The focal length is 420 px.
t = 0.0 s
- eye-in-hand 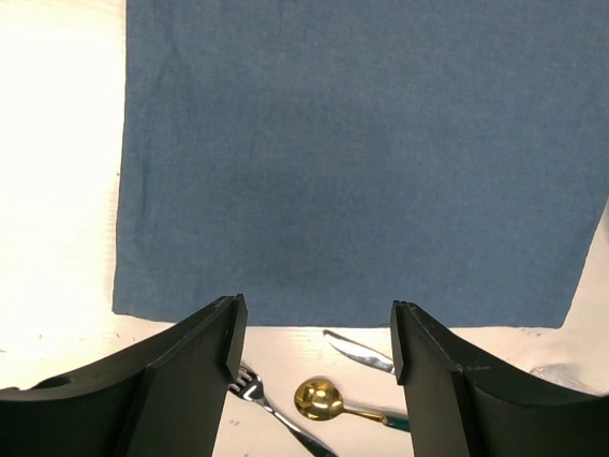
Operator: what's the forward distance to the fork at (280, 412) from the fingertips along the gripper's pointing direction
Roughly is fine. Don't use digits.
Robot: Six centimetres.
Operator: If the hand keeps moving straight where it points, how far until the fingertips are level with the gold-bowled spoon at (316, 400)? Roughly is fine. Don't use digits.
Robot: Seven centimetres.
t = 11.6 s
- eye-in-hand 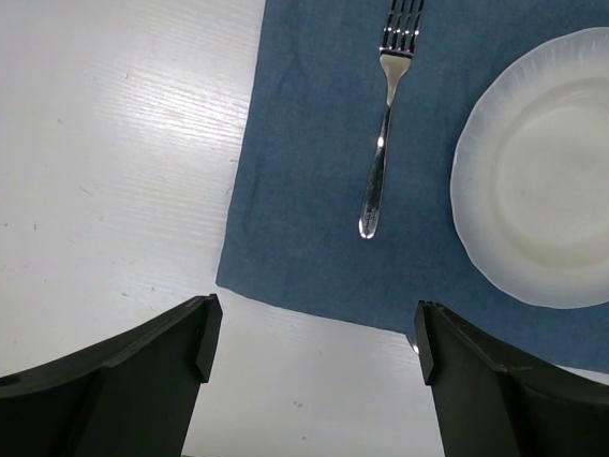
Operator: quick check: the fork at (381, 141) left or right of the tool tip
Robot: Right.
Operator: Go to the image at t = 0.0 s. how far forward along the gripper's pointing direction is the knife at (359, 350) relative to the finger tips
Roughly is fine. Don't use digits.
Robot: Eleven centimetres.
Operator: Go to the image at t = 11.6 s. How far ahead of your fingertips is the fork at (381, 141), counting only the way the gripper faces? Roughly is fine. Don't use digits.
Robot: Twenty-one centimetres.
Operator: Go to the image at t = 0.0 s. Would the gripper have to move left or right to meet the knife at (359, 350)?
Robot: Right.
